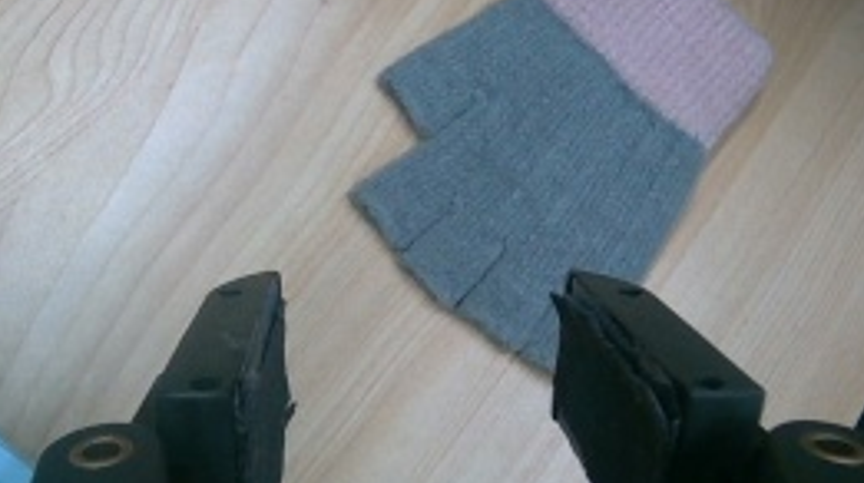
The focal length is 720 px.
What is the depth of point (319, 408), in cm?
21.6
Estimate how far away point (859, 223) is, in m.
0.266
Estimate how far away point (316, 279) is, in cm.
22.4
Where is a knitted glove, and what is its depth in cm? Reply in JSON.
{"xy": [577, 97], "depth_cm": 25.0}
